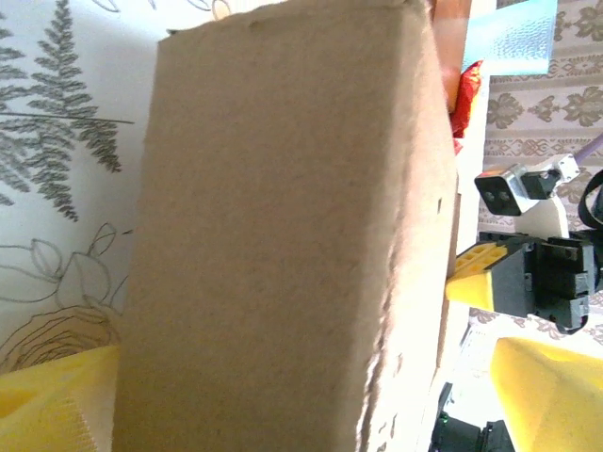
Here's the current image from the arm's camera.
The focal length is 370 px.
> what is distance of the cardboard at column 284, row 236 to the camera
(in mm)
The depth is 60 millimetres.
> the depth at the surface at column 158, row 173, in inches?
Depth: 2.8 inches.
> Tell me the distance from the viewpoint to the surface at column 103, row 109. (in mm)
It's 108 millimetres away.
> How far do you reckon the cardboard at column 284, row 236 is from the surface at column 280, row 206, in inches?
Around 0.2 inches, point to point.
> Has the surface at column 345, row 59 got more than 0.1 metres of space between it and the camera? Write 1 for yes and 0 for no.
0
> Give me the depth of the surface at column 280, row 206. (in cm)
Depth: 6.1 centimetres.
